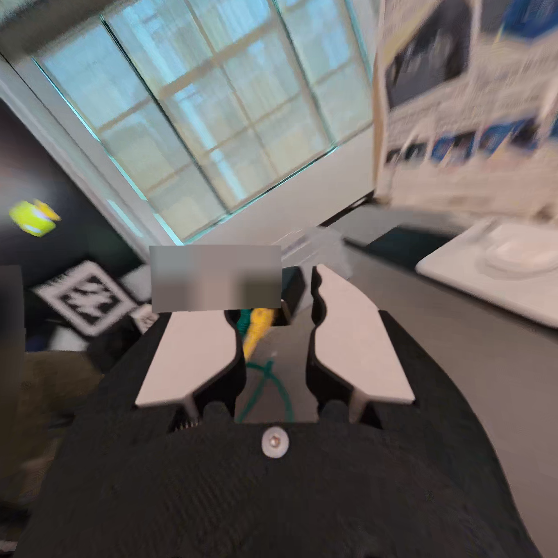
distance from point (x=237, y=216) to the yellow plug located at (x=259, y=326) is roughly 280.0 cm
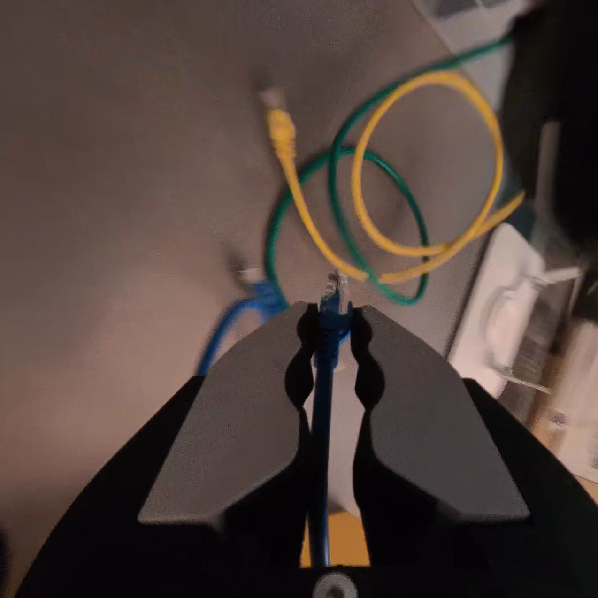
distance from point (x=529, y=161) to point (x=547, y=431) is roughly 31.2 cm
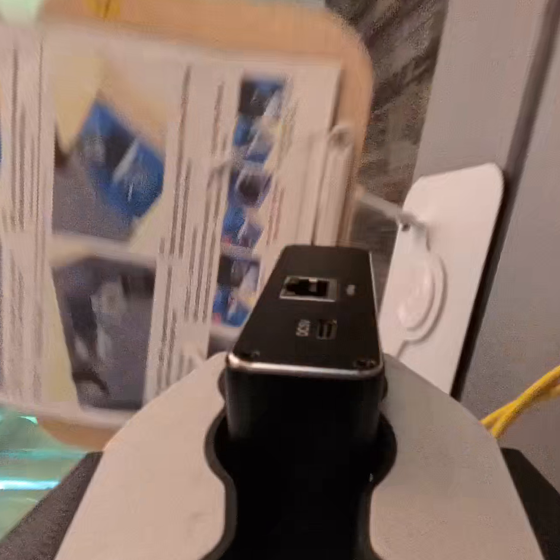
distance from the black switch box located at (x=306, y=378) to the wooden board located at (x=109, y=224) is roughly 32.5 cm
